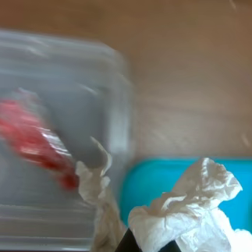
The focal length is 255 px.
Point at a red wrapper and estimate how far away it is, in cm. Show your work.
Pixel: (27, 140)
Edges: (3, 98), (71, 190)
Span in pixels = √((71 − 3)² + (190 − 98)²) = 114 px
Physical span ≈ 13.7 cm
Depth = focal length × physical span ÷ span in pixels = 255 × 13.7 ÷ 114 = 30.6 cm
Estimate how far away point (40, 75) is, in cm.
30.9
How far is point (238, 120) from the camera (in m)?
0.34
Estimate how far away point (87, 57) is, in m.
0.32
